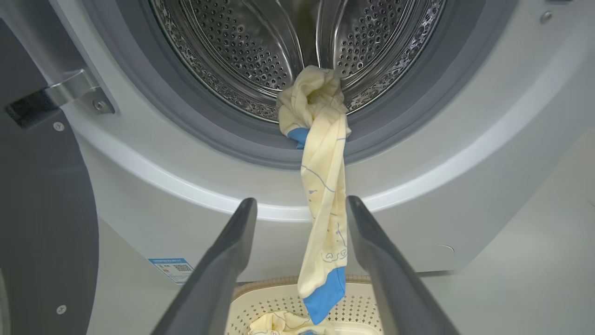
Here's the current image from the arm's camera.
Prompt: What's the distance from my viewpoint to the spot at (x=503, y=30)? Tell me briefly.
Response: Its depth is about 16.9 cm.

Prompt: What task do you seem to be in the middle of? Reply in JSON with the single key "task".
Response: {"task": "moving laundry between a washing machine and a basket"}

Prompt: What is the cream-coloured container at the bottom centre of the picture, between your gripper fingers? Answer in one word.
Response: Basket

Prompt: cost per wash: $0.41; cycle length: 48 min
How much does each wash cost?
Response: Each wash costs $0.41.

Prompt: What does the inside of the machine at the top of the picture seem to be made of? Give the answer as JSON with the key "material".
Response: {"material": "metal"}

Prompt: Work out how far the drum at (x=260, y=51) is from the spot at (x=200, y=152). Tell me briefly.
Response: Best guess: 35.2 cm.

